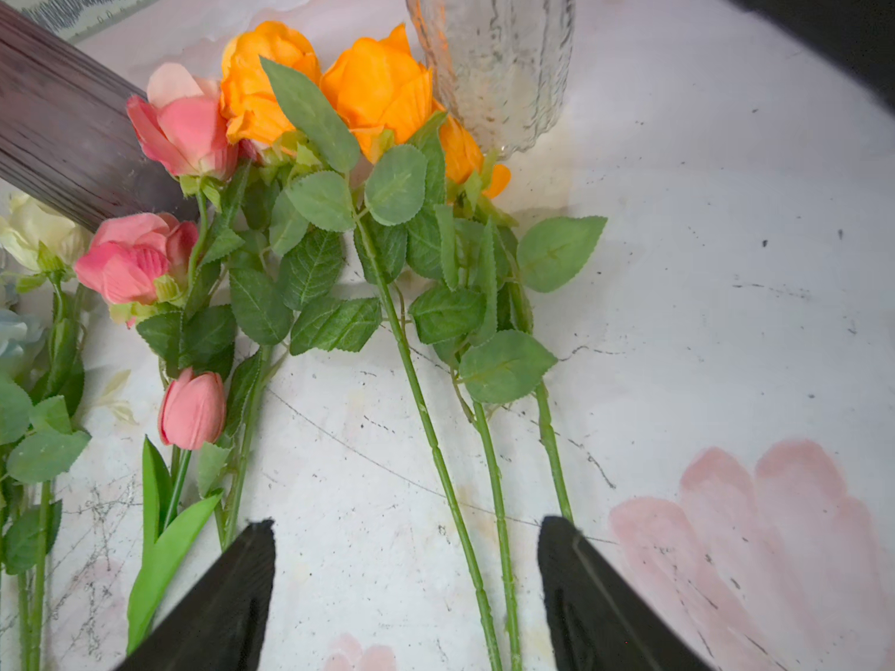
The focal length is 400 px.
The tulip at column 193, row 409 appears at a camera distance of 8.9 inches.
The left-right offset of the tulip at column 193, row 409 with respect to the end effector is 4.8 inches to the left.
Along the gripper's own axes, the orange rose stem at column 366, row 238 is offset from the fingertips by 0.9 inches to the left, 0.9 inches up and 6.3 inches forward.
